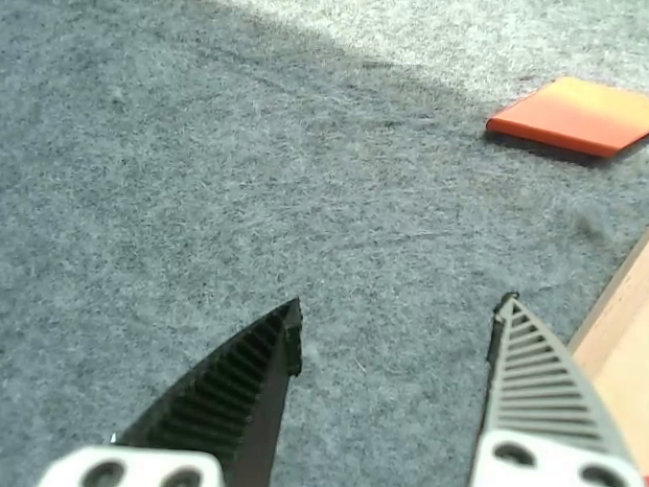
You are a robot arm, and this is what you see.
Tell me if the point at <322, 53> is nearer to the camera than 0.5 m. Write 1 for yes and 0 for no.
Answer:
1
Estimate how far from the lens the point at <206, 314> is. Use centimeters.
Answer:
roughly 17.5 cm
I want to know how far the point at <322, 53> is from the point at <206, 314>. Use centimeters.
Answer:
roughly 11.5 cm
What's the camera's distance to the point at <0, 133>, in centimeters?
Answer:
roughly 19.3 cm
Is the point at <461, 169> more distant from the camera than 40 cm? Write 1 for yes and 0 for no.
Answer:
0
